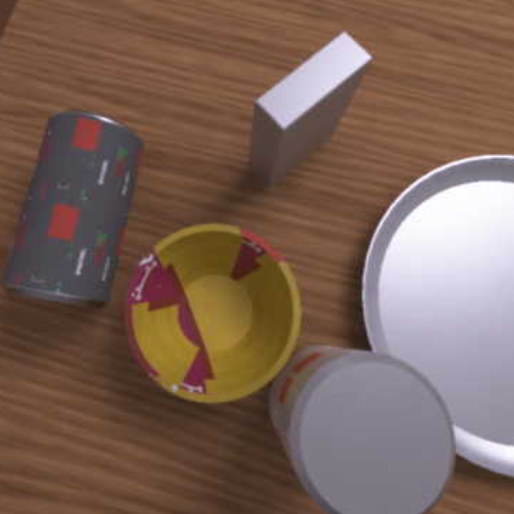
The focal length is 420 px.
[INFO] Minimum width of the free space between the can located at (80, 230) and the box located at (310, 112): 8 centimeters
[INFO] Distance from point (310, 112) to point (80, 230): 15 centimeters
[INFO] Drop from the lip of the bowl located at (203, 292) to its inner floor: 4 centimeters
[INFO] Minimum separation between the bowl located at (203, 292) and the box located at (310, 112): 5 centimeters
